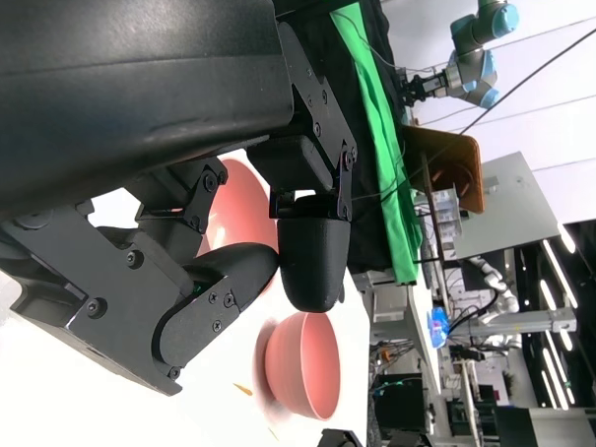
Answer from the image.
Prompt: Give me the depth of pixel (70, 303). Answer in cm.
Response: Approx. 7.9 centimetres.

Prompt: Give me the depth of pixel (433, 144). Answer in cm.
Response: Approx. 119.7 centimetres.

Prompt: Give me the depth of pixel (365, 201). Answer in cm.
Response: Approx. 104.8 centimetres.

